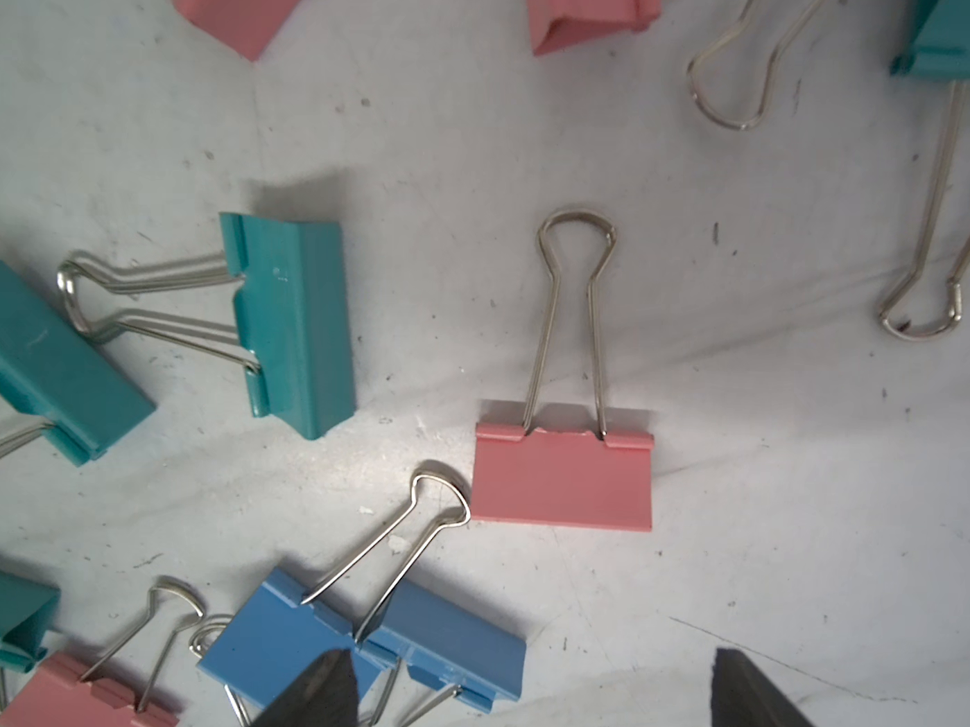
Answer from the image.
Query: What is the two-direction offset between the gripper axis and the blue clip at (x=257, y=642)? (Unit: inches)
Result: 3.5 inches to the left, 1.6 inches down
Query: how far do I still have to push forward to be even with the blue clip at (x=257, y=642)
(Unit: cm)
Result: Approximately 3.9 centimeters
